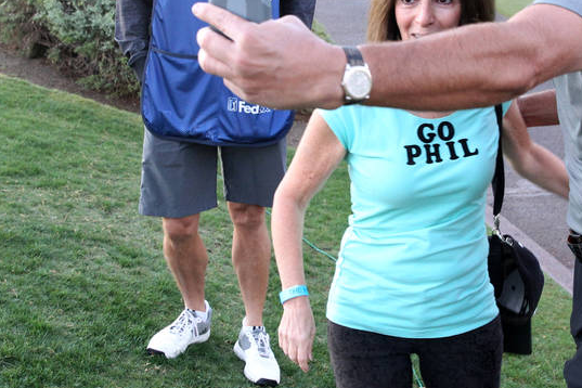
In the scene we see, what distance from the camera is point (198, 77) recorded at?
4062mm

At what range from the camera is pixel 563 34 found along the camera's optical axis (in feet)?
5.02

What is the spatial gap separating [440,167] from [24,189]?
14.0ft

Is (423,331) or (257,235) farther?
(257,235)

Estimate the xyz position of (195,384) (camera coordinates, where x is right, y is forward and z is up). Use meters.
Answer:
(-0.42, 4.12, -0.84)

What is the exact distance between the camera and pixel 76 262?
5180 mm

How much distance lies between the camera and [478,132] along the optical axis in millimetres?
2646

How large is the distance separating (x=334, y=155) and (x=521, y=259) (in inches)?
27.0

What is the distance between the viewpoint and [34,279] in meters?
4.86

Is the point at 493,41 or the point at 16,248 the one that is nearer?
the point at 493,41

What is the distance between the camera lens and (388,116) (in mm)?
2610

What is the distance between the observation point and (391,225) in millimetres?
2653

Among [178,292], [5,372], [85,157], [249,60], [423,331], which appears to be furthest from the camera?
[85,157]

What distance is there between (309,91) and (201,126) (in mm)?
2767

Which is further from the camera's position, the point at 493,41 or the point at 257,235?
the point at 257,235

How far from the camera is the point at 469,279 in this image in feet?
8.81

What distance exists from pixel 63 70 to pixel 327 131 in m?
7.75

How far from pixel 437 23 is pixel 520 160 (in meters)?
0.57

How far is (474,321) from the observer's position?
270 centimetres

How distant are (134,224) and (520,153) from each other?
3.61 metres

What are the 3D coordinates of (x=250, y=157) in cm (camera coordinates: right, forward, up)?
(-18, 422, 17)

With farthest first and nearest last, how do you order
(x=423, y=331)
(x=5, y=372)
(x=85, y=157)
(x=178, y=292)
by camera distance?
(x=85, y=157) → (x=178, y=292) → (x=5, y=372) → (x=423, y=331)

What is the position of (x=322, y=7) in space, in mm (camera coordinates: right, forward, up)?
(582, 16691, 3466)
